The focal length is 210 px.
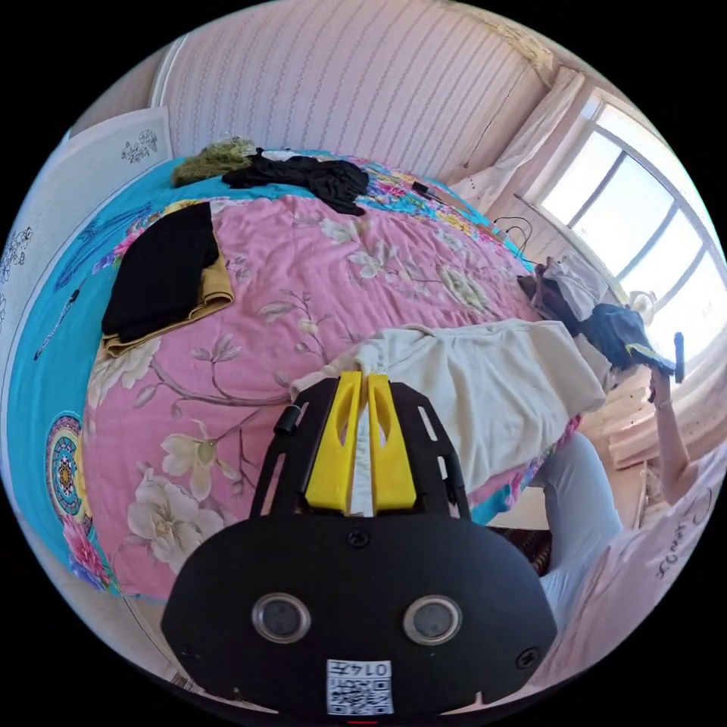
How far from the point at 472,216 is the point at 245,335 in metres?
1.314

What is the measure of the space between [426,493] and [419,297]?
0.369 metres

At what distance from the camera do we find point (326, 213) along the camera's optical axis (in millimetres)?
416

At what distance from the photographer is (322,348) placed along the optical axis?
247 millimetres

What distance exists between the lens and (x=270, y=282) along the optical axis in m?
0.274

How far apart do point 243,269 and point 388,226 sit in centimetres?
37.2

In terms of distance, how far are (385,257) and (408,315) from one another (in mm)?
162

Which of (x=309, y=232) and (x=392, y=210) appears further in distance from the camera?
(x=392, y=210)

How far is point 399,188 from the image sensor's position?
74.7 cm

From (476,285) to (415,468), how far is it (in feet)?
1.784

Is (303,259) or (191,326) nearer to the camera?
(191,326)

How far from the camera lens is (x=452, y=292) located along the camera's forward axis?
0.427 metres

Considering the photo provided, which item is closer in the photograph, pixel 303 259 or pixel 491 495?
pixel 491 495

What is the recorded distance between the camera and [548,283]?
0.490 metres

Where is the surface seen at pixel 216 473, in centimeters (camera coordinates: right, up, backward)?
(-13.6, -9.3, -15.2)

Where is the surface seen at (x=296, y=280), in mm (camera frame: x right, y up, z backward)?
(-102, 133, -289)

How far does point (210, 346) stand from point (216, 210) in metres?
0.384

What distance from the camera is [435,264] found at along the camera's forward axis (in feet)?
1.490

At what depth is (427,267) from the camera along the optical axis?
0.438 meters

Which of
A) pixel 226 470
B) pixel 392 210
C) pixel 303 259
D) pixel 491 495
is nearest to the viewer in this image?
pixel 226 470

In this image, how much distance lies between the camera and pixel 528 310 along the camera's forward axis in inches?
21.36

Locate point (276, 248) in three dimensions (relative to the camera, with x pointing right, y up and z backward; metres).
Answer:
(-0.153, 0.208, -0.311)

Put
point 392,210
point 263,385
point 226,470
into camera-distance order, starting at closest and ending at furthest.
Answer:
point 226,470
point 263,385
point 392,210
